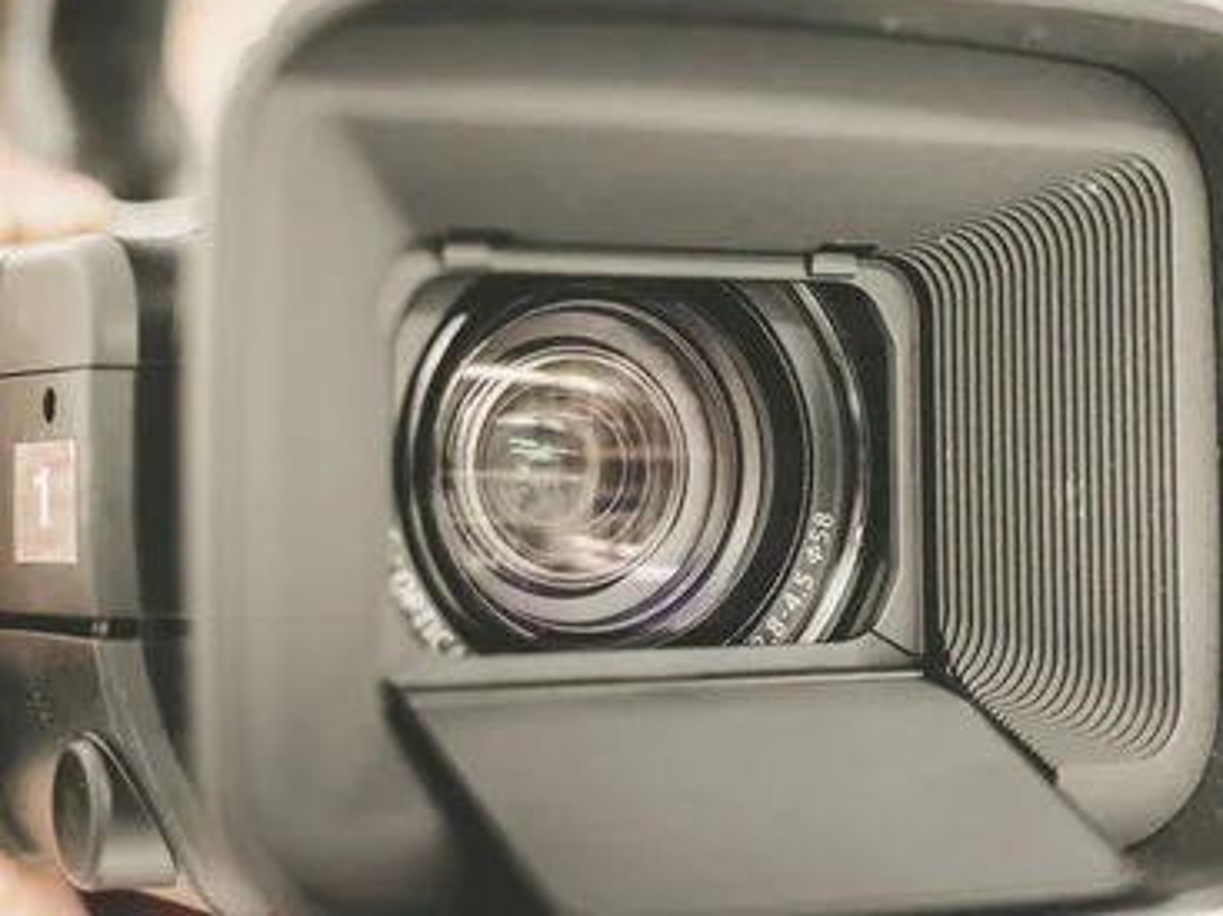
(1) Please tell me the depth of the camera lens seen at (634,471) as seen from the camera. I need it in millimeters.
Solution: 478 millimeters or so.
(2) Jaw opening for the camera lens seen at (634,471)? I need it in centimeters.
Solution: roughly 6 centimeters
